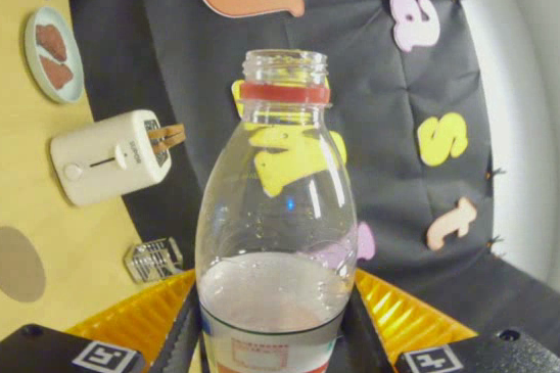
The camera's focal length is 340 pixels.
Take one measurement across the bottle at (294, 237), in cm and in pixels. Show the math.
Physical span ≈ 5.4 cm
Endpoints: (197, 237), (356, 237)
Span in the image = 356 - 197 = 159 px
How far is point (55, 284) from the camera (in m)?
0.326
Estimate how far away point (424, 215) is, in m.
1.108
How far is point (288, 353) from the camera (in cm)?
9.8
